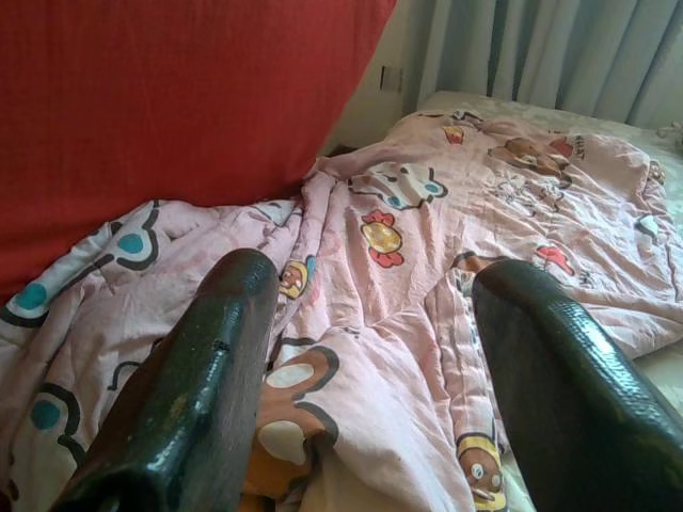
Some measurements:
Work out how far point 351,400 is from the camera's viewpoint. Answer in inches.

13.4 inches.

What's the distance to point 344,298 from the camera position in inches?

22.5 inches.

Guess how far point 250,88 is from the lens. Answer in inches.

20.6 inches.

From the camera's point of view, is point 62,300 more than 13 inches away?

Yep.

Depth ordering question: point 353,368 in front of point 444,221 relative to the camera?

Yep.

Report the depth value at point 460,243. Answer in inches.

28.0 inches.

